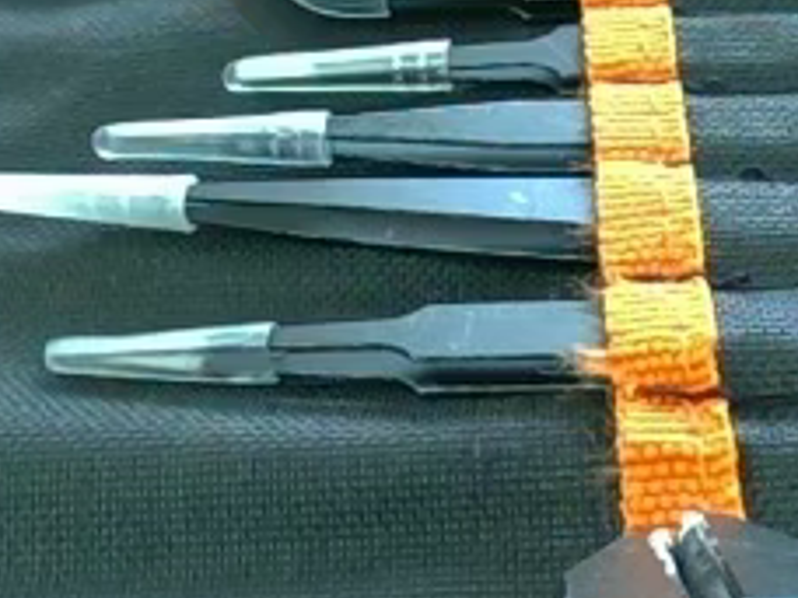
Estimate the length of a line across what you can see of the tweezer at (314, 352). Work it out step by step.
Physical size ≈ 5.5 cm
Opposite edges: (47, 361), (603, 343)
Size in pixels = √((603 - 47)² + (361 - 343)²) = 556 px
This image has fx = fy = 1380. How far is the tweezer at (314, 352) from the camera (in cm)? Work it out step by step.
Depth = focal length × physical size / size in pixels = 1380 × 5.5 / 556 = 13.7 cm
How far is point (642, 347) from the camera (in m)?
0.127
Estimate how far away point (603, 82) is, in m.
0.155
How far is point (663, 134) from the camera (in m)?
0.148
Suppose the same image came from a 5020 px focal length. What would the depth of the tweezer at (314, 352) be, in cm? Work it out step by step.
Depth = focal length × physical size / size in pixels = 5020 × 5.5 / 556 = 49.7 cm
